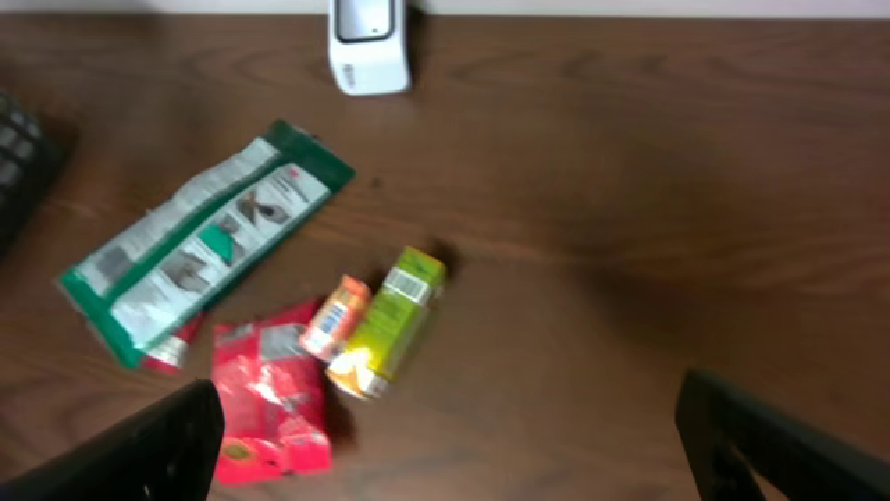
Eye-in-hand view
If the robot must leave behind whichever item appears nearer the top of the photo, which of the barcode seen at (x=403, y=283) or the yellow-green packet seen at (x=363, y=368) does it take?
the yellow-green packet
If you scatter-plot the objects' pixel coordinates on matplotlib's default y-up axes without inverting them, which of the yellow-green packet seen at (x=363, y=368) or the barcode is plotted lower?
the barcode
